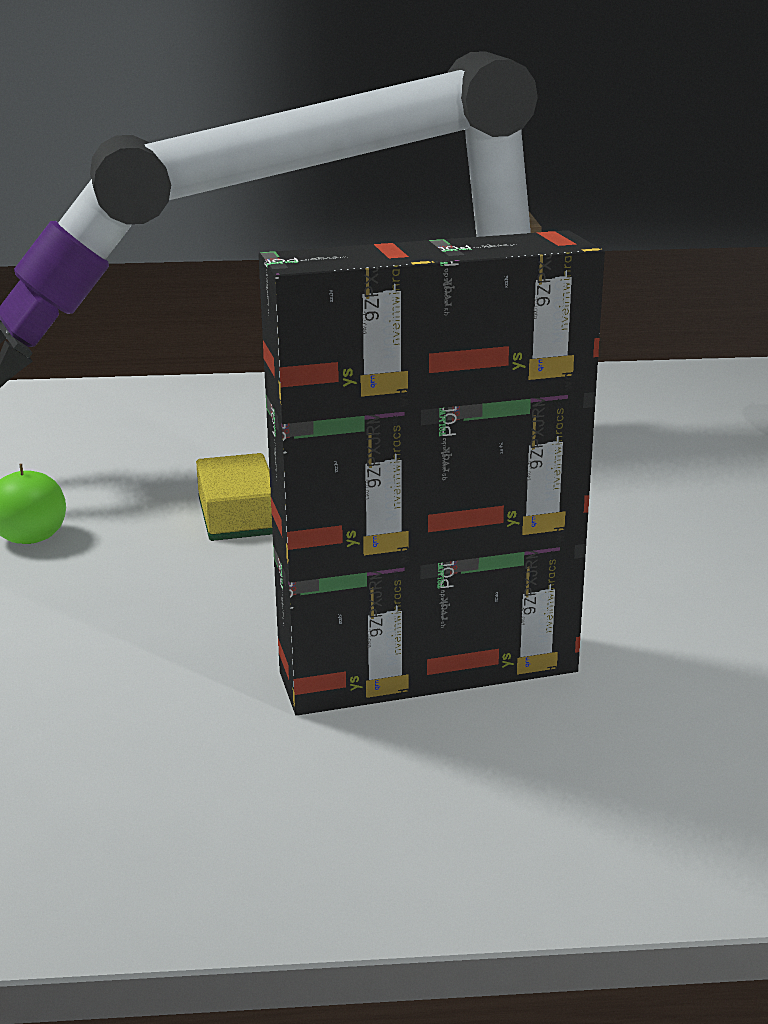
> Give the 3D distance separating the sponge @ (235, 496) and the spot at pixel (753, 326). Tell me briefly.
Just about 3.693 m.
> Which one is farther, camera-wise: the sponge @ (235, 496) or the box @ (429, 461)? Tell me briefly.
The sponge, I'd say.
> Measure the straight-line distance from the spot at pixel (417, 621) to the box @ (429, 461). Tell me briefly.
About 0.116 m apart.
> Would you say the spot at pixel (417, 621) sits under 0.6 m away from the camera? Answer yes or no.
No.
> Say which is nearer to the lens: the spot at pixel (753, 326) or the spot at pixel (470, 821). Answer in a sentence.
That's the spot at pixel (470, 821).
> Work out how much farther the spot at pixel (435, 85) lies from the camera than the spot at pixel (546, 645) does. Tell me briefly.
About 0.240 m.
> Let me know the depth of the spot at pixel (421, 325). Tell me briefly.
Roughly 0.789 m from the viewpoint.
